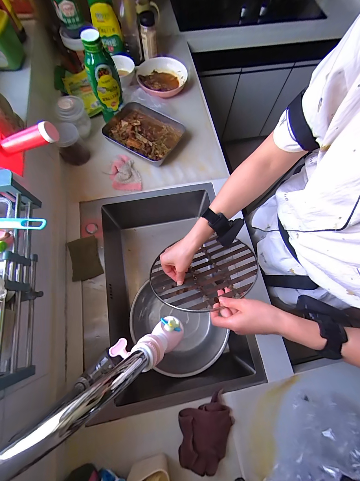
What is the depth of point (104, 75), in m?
0.578
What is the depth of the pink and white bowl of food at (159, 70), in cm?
80.3
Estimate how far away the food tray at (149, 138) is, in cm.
70.6
